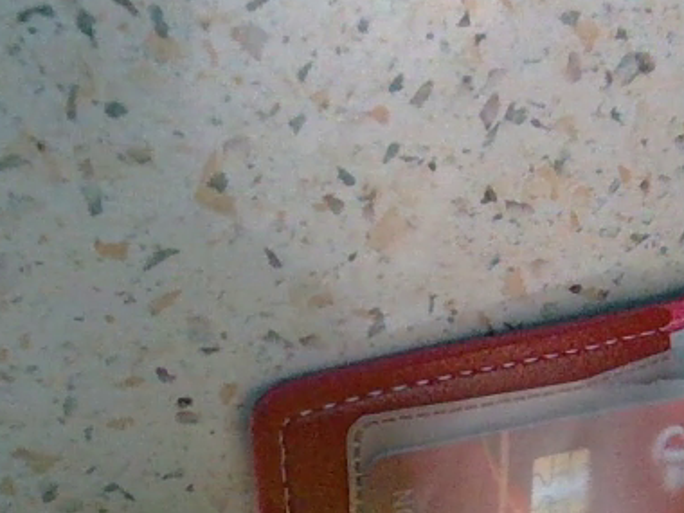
Operator: Who's closer to the camera, point [611, 198] or point [137, 18]?
(1) point [611, 198]
(2) point [137, 18]
Robot: 2
Operator: Could you estimate how far the red credit card located at [557, 486] is from the camera?
(1) 41.3 cm
(2) 19.7 cm
(3) 4.5 cm
(4) 9.4 cm
Robot: 4
Operator: Of point [368, 69] and point [675, 328], which is a longer way from the camera?
(1) point [368, 69]
(2) point [675, 328]
Robot: 2
Operator: how far apart the red credit card located at [557, 486] and point [611, 198]
(1) 1.8 cm
(2) 4.0 cm
Robot: 2
Operator: Estimate how far from the lens point [422, 411] is.
(1) 8.6 cm
(2) 13.5 cm
Robot: 1
Operator: how far away is point [162, 425] from the camera in this shot
(1) 2.4 cm
(2) 4.3 cm
(3) 7.7 cm
Robot: 3
Operator: Tell me how far into the scene point [153, 125] sits, measured from the camera.
(1) 67.0 cm
(2) 14.6 cm
(3) 31.3 cm
(4) 6.8 cm
Robot: 4
